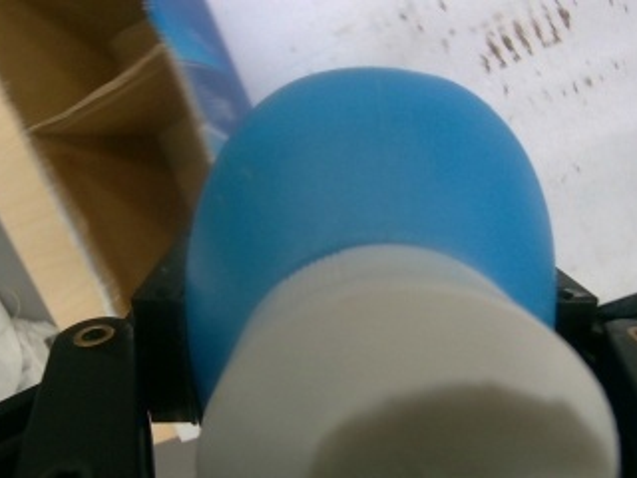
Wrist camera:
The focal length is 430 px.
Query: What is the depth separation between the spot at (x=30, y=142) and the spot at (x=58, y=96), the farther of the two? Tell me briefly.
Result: Around 43 millimetres deeper.
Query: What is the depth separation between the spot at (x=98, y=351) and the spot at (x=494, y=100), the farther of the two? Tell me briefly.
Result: Around 287 millimetres deeper.
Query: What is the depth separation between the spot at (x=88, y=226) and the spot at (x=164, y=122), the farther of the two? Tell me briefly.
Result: Around 107 millimetres deeper.
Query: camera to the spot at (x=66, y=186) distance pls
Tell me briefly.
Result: 248 millimetres.
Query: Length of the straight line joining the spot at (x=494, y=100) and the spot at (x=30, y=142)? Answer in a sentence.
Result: I get 340 millimetres.
